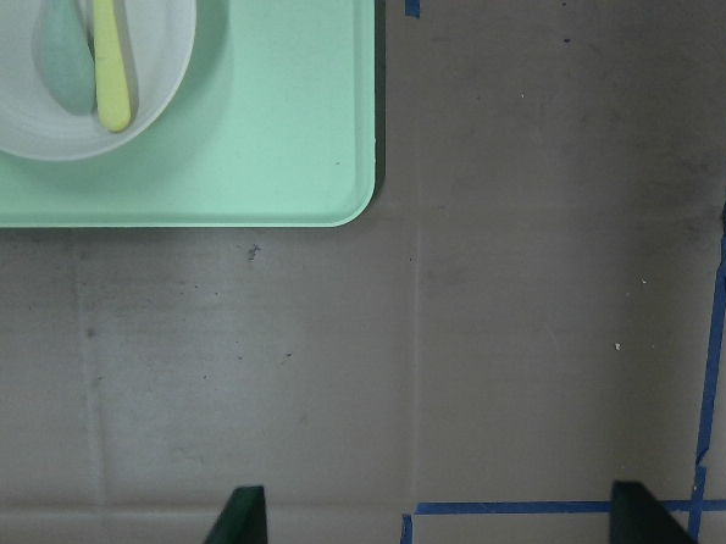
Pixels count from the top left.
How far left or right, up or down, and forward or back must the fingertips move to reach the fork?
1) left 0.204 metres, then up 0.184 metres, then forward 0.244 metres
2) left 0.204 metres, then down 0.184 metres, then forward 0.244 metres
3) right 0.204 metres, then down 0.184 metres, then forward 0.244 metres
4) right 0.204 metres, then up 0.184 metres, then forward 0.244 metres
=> 1) left 0.204 metres, then up 0.184 metres, then forward 0.244 metres
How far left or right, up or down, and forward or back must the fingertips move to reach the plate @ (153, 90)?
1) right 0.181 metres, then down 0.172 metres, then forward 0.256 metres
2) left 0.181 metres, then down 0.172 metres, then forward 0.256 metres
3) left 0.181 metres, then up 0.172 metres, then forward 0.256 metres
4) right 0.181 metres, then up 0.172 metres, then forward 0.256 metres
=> 3) left 0.181 metres, then up 0.172 metres, then forward 0.256 metres
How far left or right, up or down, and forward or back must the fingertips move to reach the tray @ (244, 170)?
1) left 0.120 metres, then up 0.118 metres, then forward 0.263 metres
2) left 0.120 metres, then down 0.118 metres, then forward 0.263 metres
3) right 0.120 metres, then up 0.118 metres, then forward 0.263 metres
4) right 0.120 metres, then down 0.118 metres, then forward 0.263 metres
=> 1) left 0.120 metres, then up 0.118 metres, then forward 0.263 metres
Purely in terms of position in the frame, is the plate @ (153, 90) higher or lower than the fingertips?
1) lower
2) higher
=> 2) higher
